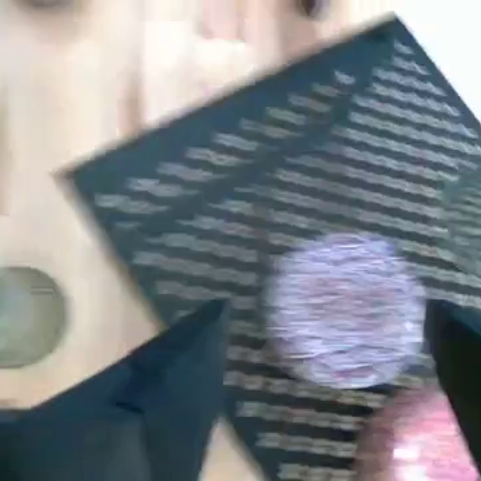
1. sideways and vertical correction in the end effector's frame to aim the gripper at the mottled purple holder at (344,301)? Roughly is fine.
1 cm to the right / 2 cm down.
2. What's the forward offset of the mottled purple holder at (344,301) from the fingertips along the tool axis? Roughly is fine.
Roughly 5 cm.
